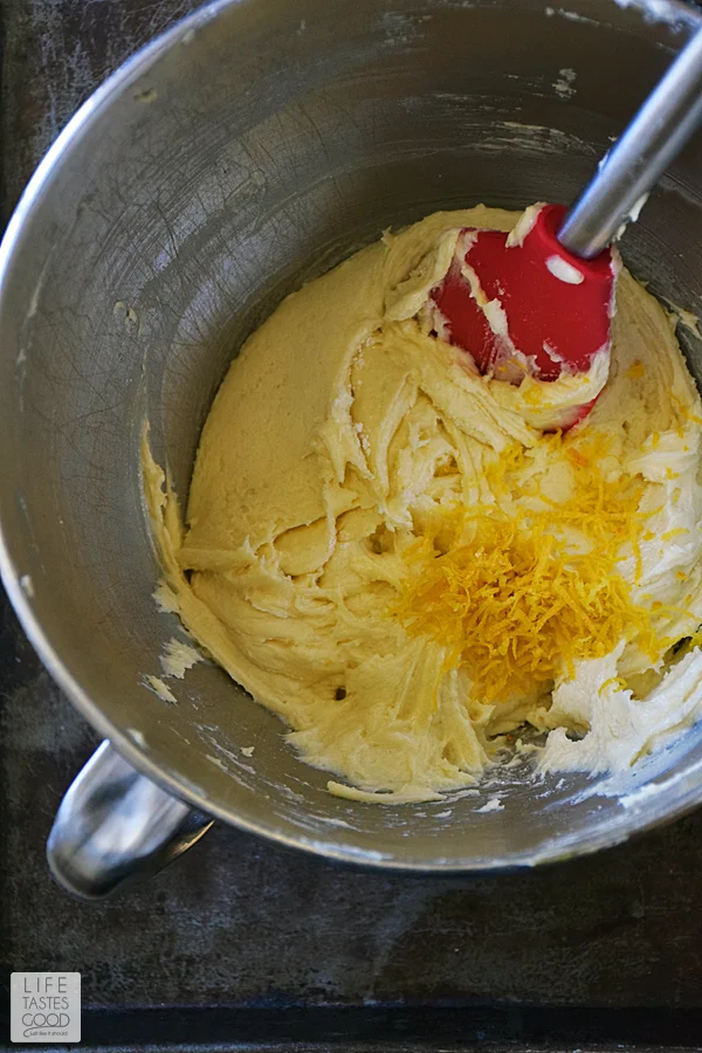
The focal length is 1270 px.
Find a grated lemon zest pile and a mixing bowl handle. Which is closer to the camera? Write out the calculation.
Grated lemon zest pile: at (530, 578), depth ~ 36.3 cm
Mixing bowl handle: at (117, 827), depth ~ 32.2 cm
Depths: 32.2 < 36.3
Closer to the camera: mixing bowl handle
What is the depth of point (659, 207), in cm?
36.7
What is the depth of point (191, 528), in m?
0.383
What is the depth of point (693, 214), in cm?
36.2
